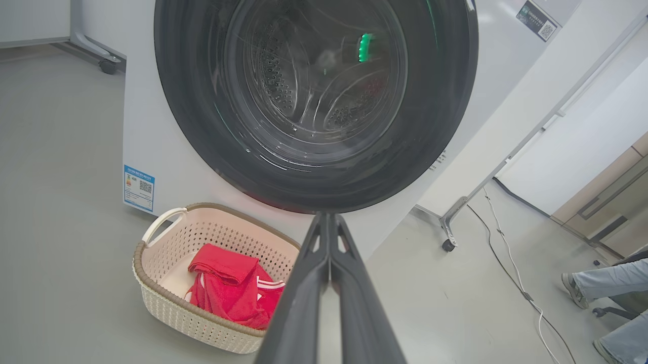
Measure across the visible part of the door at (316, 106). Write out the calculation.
Actual size ≈ 45.7 cm
Edges: (169, 106), (466, 106)
Size in the image = 466 − 169 = 297 px
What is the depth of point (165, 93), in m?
0.388
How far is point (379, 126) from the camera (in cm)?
41.8
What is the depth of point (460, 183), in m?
1.134
